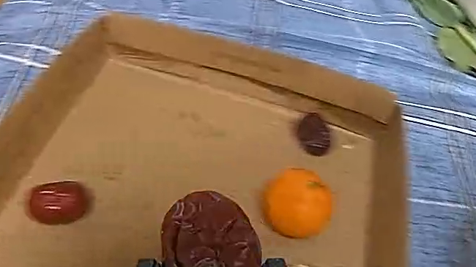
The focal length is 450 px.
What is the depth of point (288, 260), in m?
0.225
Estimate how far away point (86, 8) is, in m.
0.332
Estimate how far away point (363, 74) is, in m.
0.337
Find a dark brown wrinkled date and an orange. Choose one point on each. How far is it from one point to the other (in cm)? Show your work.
Dark brown wrinkled date: pixel (212, 250), depth ≈ 11.2 cm
Orange: pixel (296, 201), depth ≈ 21.7 cm
Difference in the image plane ≈ 4.2 cm
Depth difference = 21.7 - 11.2 = 10.5 cm
Straight-line distance = sqrt(difference in the image plane^2 + depth difference^2) = sqrt(4.2^2 + 10.5^2) = 11.3 cm
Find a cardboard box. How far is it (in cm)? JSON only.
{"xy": [146, 112], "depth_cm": 27.9}
